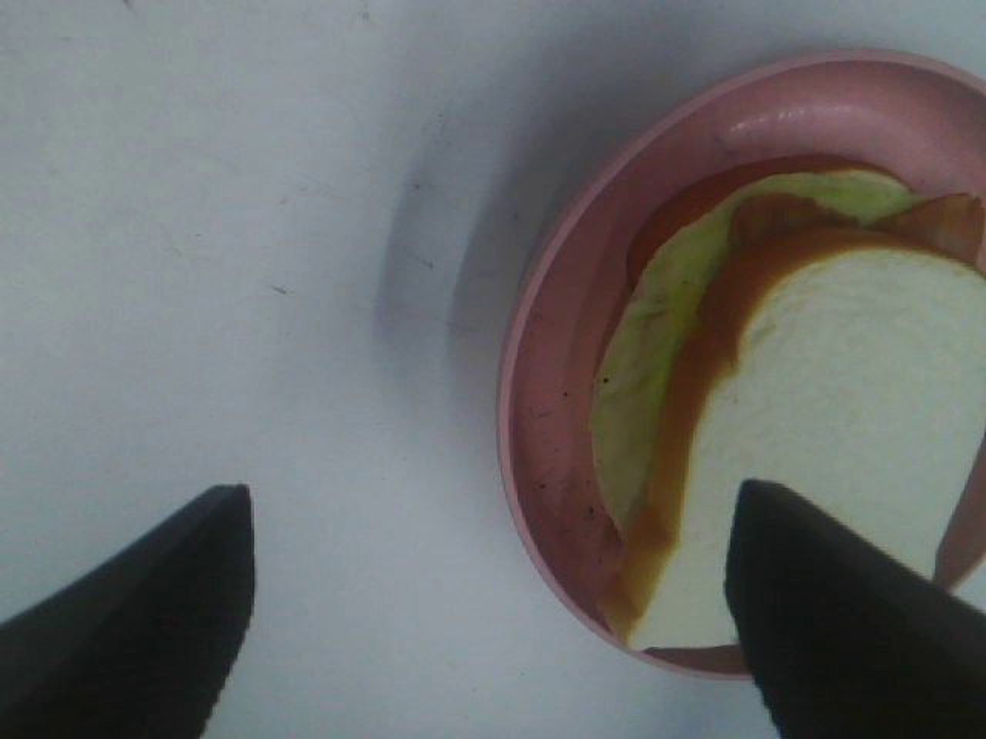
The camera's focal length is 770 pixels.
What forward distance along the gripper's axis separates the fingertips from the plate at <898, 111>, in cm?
14.4cm more.
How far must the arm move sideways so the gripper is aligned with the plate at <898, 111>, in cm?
My estimate is 12.7cm to the right.
